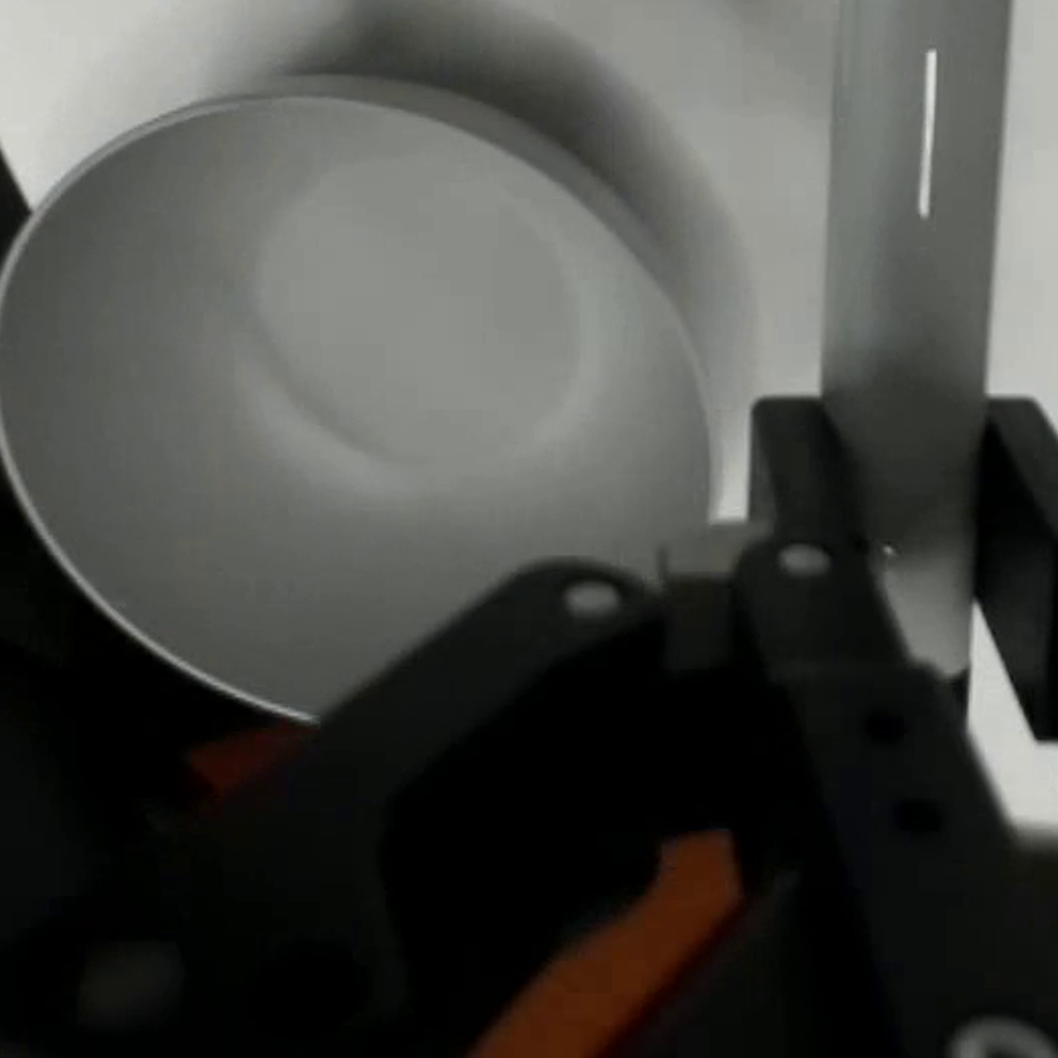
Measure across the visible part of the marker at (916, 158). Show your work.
Real size ~ 1.8 cm
Edge pixels: (832, 153), (1000, 164)
Apparent size = sqrt((1000 - 832)**2 + (164 - 153)**2) = 168 px
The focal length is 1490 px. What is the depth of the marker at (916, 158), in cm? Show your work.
Depth = focal length * real size / apparent size = 1490 * 1.8 / 168 = 16.0 cm
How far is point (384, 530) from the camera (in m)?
0.41
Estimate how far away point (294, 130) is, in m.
0.35
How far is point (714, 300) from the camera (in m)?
0.39
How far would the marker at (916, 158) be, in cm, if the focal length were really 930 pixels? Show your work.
Depth = focal length * real size / apparent size = 930 * 1.8 / 168 = 10.0 cm
